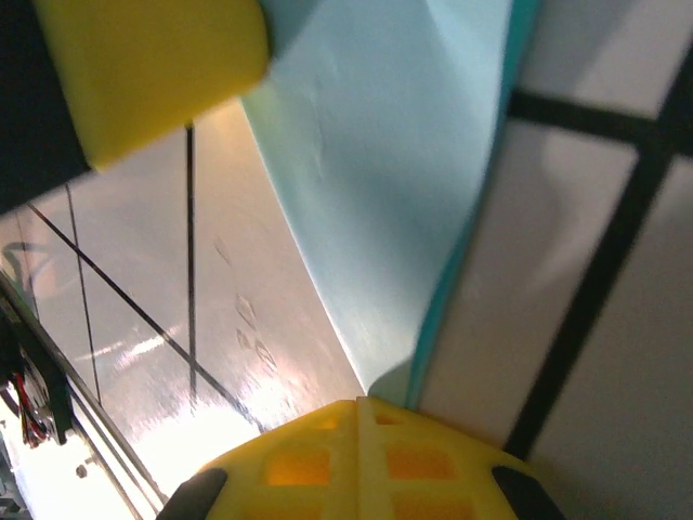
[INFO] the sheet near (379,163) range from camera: 0.075 m.
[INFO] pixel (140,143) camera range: 0.070 m.
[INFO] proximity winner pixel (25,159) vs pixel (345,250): Pixel (25,159).
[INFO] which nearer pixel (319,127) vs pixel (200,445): Pixel (319,127).
